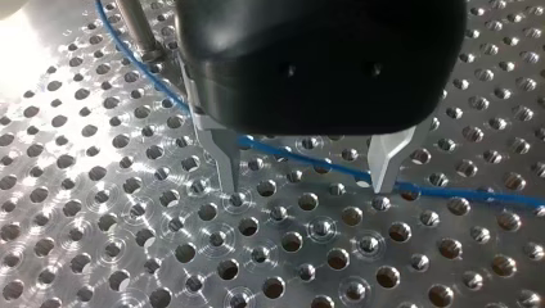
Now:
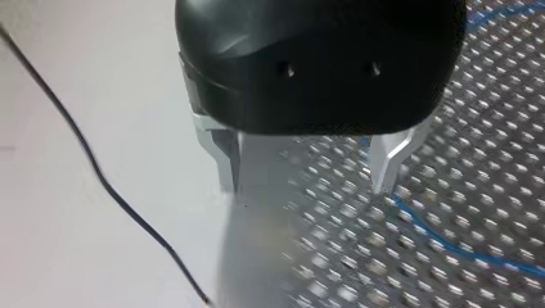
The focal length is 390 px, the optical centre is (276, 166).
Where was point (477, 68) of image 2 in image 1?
out of view
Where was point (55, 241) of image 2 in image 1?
out of view
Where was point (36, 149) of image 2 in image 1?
out of view
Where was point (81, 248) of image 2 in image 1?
out of view
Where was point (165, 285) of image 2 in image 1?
out of view
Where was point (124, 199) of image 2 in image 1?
out of view
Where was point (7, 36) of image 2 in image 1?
out of view
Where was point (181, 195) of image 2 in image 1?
out of view
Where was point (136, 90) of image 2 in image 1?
out of view
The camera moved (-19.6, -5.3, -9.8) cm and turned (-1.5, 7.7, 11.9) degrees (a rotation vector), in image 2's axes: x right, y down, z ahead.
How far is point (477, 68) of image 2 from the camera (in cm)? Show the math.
In image 1: out of view, so can't triangulate
Depth by eye ≈ 35.8 cm
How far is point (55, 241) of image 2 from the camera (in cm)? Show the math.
In image 1: out of view, so can't triangulate
Depth by eye ≈ 30.5 cm
